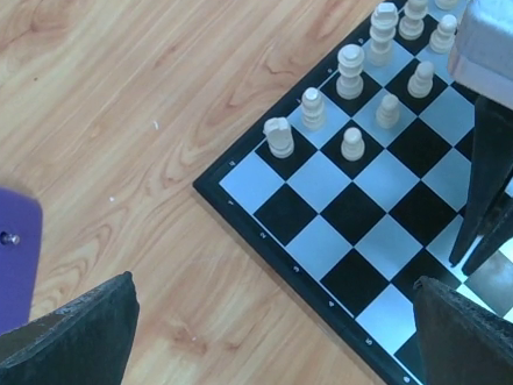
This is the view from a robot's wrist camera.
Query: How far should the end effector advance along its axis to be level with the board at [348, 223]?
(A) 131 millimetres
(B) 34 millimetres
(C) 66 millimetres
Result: (A) 131 millimetres
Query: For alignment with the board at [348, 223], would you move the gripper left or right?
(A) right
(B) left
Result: (A) right
